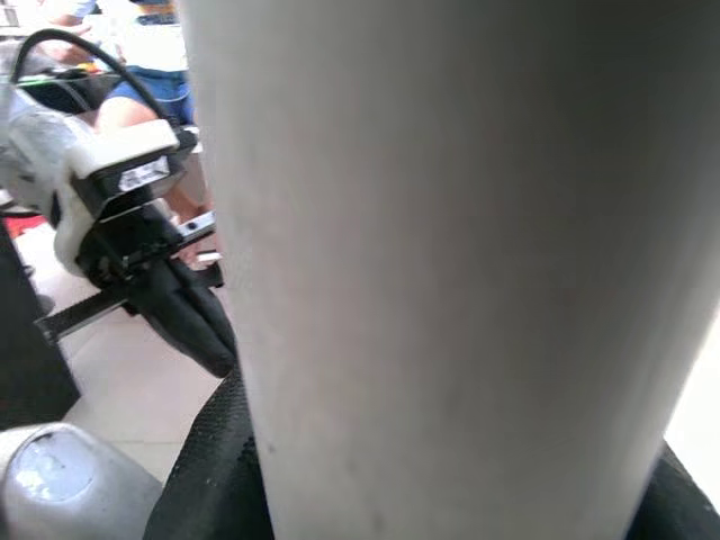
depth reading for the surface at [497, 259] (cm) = 4.7
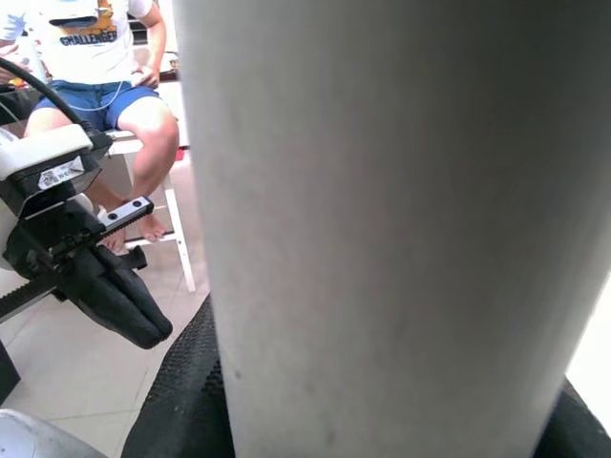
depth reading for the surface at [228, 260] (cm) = 5.8
